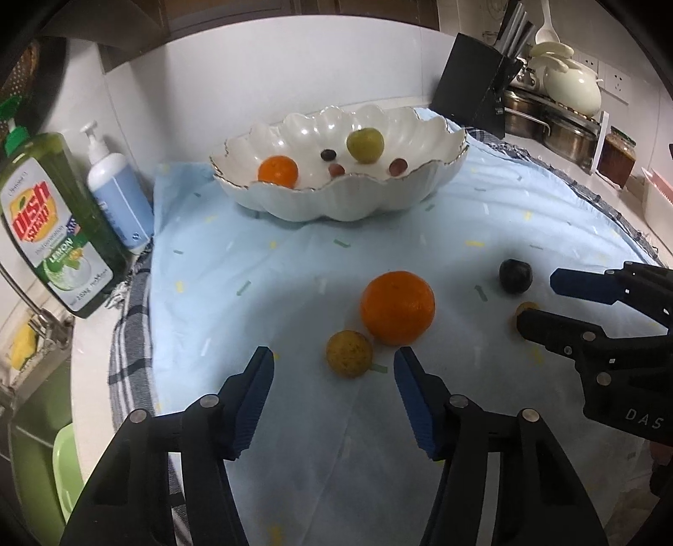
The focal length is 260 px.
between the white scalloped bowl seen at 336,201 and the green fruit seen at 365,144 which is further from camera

green fruit

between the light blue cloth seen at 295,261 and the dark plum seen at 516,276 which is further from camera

light blue cloth

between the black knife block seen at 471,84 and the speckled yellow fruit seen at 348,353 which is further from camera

black knife block

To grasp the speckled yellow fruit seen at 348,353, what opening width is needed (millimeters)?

26

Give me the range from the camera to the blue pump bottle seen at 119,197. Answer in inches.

8.1

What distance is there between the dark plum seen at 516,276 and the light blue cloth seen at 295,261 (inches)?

6.8

